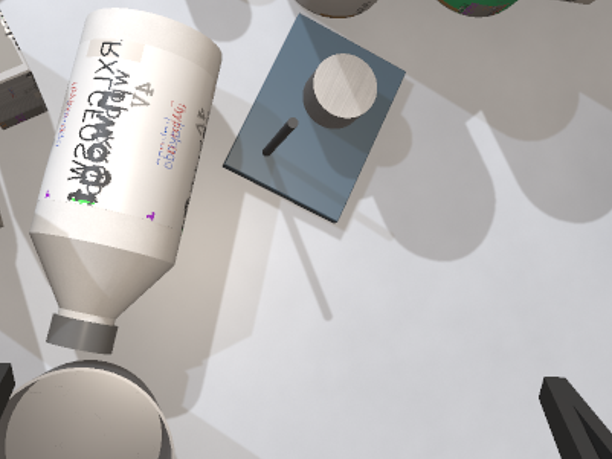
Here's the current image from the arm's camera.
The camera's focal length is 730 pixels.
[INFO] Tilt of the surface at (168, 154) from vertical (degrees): 55
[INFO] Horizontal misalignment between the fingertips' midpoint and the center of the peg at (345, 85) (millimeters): 150
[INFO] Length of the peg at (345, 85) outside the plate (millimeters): 25
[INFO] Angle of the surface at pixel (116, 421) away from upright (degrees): 90
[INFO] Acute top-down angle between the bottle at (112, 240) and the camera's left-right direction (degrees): 78
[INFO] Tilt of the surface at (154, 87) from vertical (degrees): 79
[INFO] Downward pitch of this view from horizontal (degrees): 75
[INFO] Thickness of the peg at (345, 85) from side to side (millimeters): 35
